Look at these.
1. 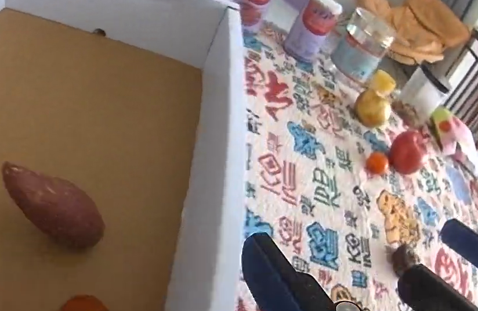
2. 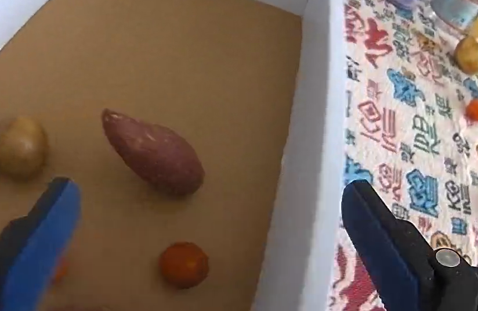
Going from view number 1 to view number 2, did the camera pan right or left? left
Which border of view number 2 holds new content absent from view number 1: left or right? left
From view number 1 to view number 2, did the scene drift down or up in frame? up
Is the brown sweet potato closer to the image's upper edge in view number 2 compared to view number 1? yes
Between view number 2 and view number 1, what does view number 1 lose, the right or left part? left
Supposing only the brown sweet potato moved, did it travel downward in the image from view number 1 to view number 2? no
